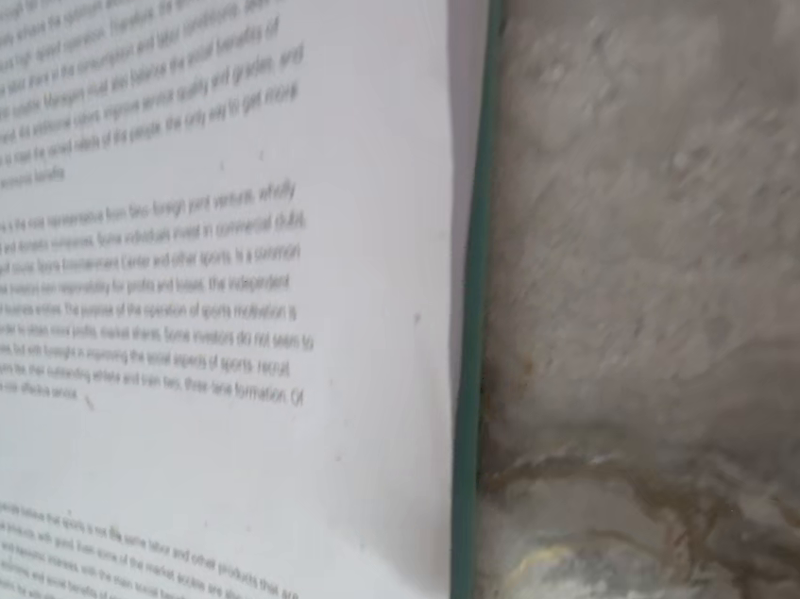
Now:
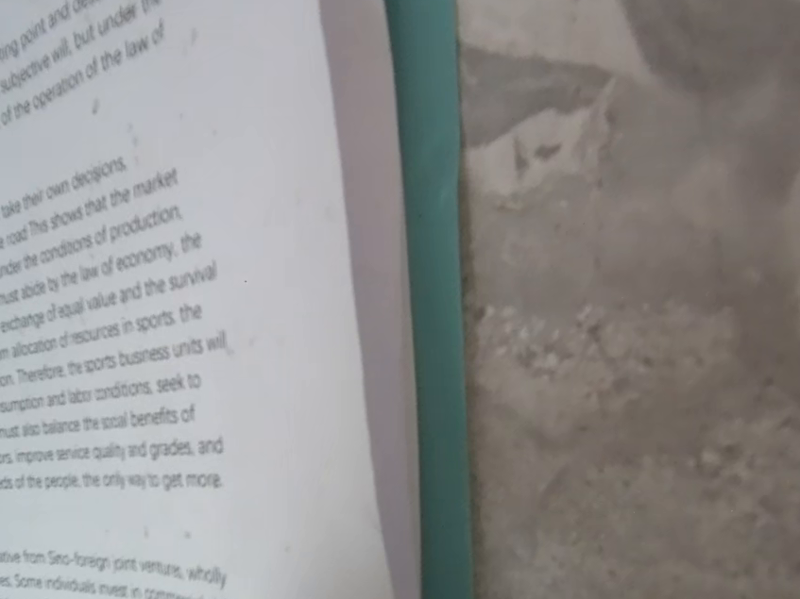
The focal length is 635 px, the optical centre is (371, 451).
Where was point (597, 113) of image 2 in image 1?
out of view
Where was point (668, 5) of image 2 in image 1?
out of view
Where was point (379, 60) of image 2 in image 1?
out of view
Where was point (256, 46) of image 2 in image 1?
out of view
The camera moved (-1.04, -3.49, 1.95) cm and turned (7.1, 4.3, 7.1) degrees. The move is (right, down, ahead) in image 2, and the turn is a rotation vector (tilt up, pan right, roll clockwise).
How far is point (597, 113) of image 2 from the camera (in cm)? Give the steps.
Same point in image 1: out of view, so can't triangulate
Estimated depth ≈ 8.5 cm
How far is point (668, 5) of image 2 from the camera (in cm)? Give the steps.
Same point in image 1: out of view, so can't triangulate
Estimated depth ≈ 8.0 cm
